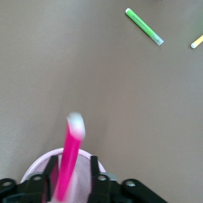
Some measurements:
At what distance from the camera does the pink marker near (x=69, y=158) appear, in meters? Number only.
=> 0.160
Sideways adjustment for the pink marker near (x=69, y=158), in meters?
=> 0.004 to the left
